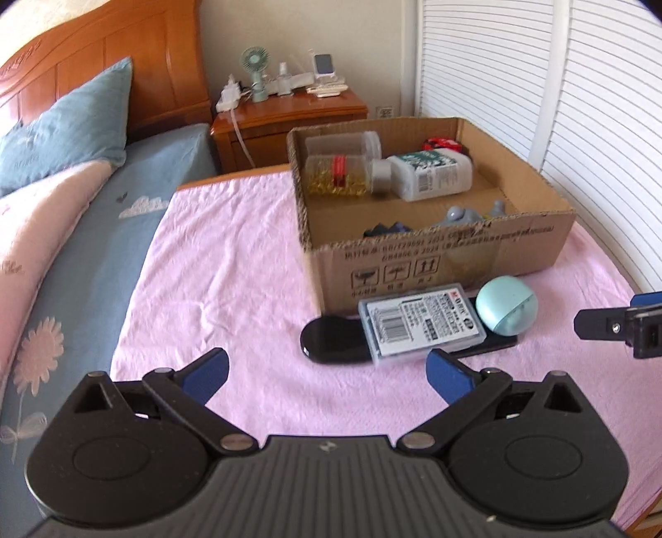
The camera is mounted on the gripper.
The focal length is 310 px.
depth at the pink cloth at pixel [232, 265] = 30.4 centimeters.
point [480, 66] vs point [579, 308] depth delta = 44.7 centimeters.
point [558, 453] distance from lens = 4.4 centimeters.
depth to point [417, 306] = 22.8 centimeters.
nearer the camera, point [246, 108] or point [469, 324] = Point [469, 324].
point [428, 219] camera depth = 30.4 centimeters.
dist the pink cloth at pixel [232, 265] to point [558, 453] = 30.3 centimeters.
